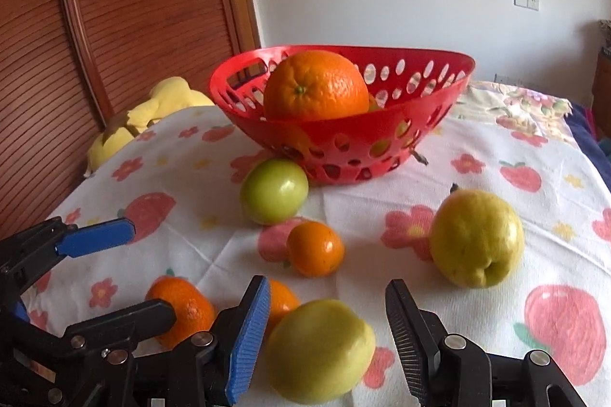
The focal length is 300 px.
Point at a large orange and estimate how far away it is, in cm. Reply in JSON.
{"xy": [316, 85], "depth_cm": 16.9}
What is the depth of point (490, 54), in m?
1.535
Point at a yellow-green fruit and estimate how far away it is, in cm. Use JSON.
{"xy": [319, 351], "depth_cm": 11.2}
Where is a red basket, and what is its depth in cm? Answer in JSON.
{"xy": [349, 129], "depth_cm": 17.5}
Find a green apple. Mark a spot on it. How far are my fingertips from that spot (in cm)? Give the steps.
Where the fingertips would meet: at (329, 288), depth ~ 12.9 cm
Green apple: at (273, 191), depth ~ 20.6 cm
Forward = object depth - fingertip depth = 20.6 - 12.9 = 7.7 cm
Right of the fingertips ~ -3.8 cm
Down from the fingertips ~ -4.7 cm
Distance = sqrt(forward**2 + right**2 + down**2) = sqrt(7.7**2 + (-3.8)**2 + (-4.7)**2) = 9.8 cm
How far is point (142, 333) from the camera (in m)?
0.102
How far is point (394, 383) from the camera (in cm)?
13.4
